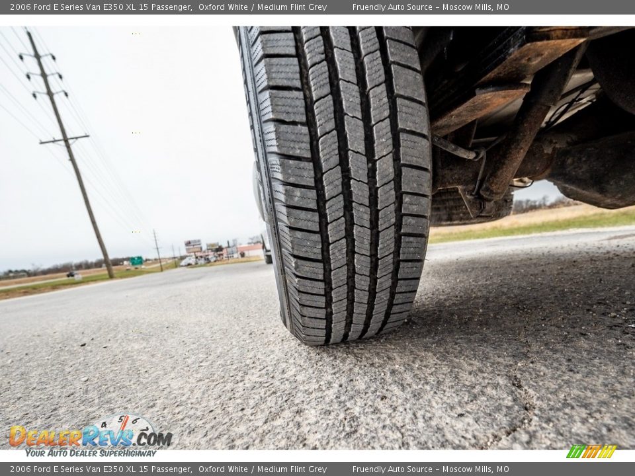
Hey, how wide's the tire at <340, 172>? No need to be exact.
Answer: I'd estimate 24 cm.
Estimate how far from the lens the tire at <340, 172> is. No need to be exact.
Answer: Roughly 49 cm.
